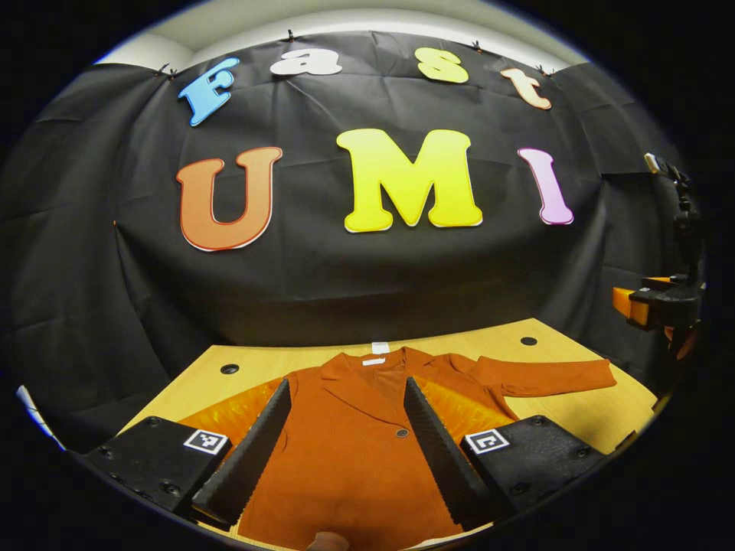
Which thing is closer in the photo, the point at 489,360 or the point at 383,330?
the point at 489,360

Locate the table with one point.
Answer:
[577,417]

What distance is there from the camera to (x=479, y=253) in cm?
57.8

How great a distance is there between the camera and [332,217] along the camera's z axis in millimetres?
546

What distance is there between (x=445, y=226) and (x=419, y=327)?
12.40 inches

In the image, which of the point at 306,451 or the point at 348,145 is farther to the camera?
the point at 348,145

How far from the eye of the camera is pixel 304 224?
0.542 meters

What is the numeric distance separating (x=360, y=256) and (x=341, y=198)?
16.1cm

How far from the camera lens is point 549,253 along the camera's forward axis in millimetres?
609

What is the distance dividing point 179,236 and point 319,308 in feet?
1.482

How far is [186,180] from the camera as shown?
496 millimetres

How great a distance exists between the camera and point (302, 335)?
636 mm

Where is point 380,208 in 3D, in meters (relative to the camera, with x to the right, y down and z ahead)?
(0.031, -0.177, 0.551)

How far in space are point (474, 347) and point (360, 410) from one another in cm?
36.4

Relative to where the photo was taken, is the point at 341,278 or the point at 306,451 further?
the point at 341,278

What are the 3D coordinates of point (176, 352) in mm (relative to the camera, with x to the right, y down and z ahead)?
(-617, 283, 578)

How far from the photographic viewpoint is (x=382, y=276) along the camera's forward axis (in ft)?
1.902

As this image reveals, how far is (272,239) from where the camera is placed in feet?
1.774
